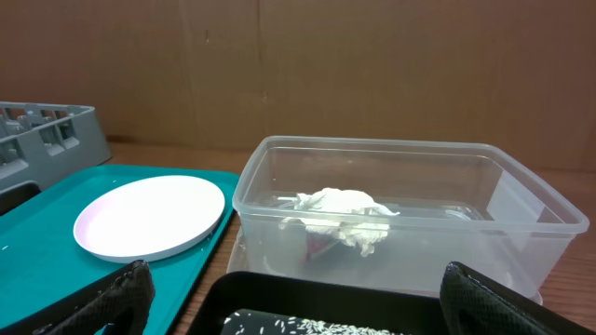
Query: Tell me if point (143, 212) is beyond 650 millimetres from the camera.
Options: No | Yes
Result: No
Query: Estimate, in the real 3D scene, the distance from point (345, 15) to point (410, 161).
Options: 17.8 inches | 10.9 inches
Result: 10.9 inches
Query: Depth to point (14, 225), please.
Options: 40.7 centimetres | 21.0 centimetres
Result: 40.7 centimetres
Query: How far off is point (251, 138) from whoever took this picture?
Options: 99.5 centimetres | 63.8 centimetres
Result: 63.8 centimetres
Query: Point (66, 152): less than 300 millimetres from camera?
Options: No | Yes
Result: No
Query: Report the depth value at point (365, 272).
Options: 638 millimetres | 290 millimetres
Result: 290 millimetres
